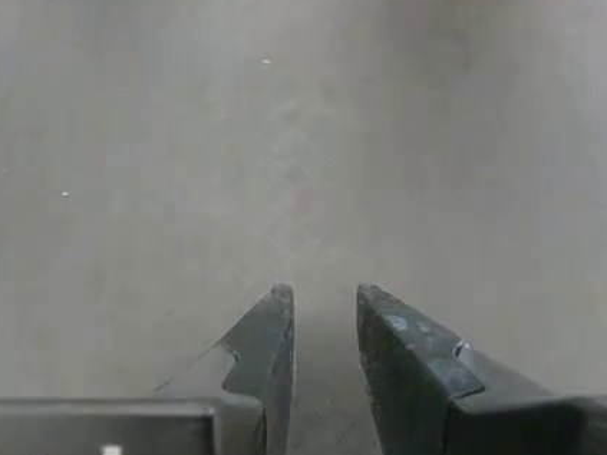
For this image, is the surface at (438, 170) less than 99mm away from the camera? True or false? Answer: False
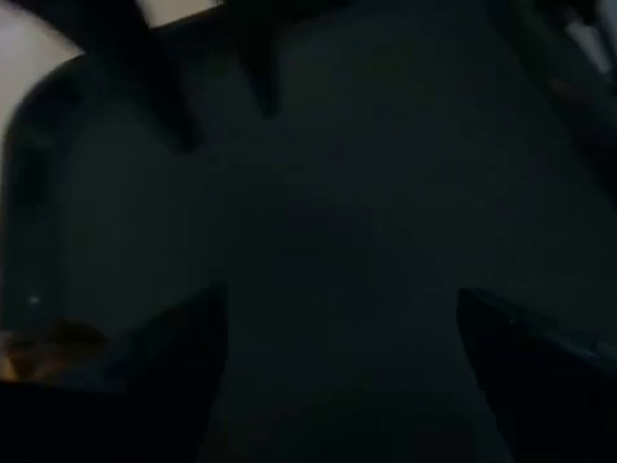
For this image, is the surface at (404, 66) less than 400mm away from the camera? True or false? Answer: True
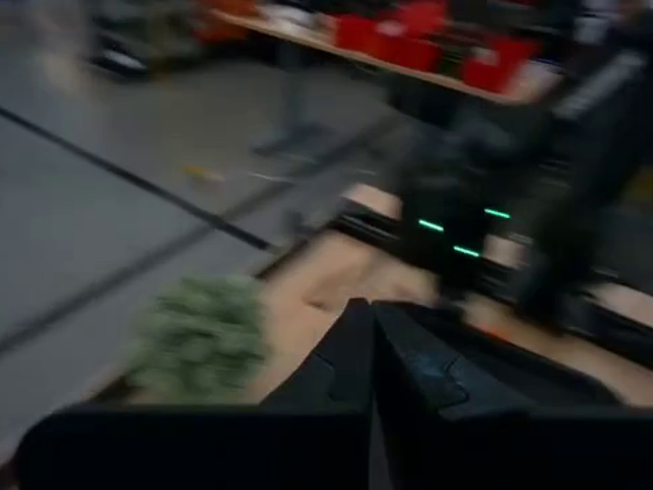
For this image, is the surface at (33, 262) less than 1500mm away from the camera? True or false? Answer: False
